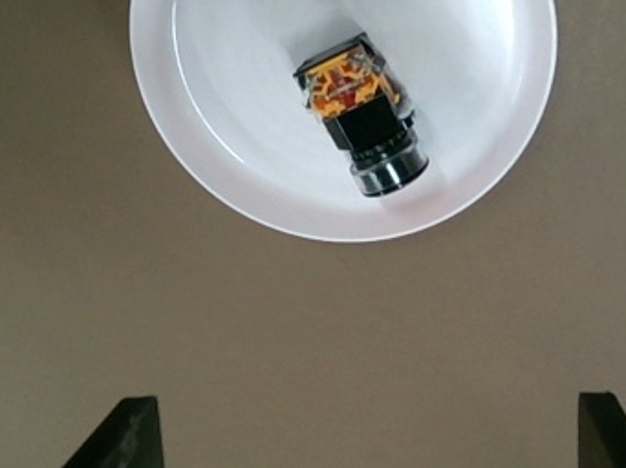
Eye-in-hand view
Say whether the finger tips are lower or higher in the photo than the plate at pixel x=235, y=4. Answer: lower
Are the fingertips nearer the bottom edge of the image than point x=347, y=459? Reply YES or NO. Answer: NO
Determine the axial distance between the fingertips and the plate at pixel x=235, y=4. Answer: 16.4 centimeters
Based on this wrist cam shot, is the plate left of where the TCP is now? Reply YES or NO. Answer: YES
